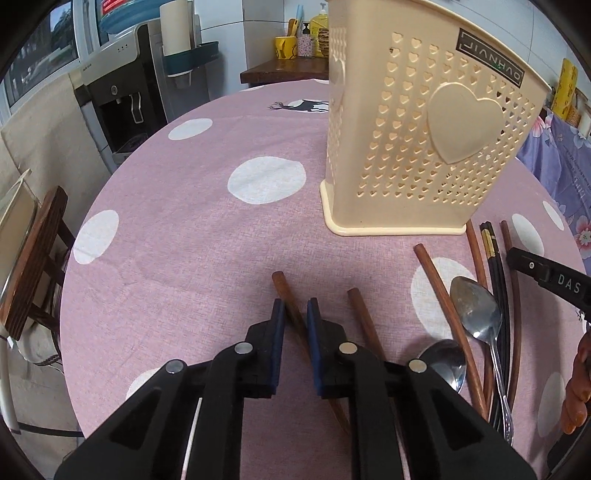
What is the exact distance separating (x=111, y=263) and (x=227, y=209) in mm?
116

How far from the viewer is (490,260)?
0.144m

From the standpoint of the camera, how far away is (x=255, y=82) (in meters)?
0.539

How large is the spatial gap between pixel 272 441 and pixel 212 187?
201mm

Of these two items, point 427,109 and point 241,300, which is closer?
point 427,109

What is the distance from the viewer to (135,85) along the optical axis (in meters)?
0.367

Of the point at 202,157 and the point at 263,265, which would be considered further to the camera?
the point at 202,157

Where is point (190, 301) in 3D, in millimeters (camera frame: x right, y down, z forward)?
(-68, 35, 132)

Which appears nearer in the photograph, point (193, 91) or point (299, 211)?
point (299, 211)

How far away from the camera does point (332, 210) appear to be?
156 mm

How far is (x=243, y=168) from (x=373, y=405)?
0.698 feet

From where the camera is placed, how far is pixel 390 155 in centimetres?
10.6

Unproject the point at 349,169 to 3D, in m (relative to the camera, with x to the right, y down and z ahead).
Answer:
(0.029, -0.043, 0.117)

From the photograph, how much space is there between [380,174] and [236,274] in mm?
108

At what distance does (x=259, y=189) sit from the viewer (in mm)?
190

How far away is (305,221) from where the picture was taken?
0.169 metres

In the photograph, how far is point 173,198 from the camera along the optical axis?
18.7 cm
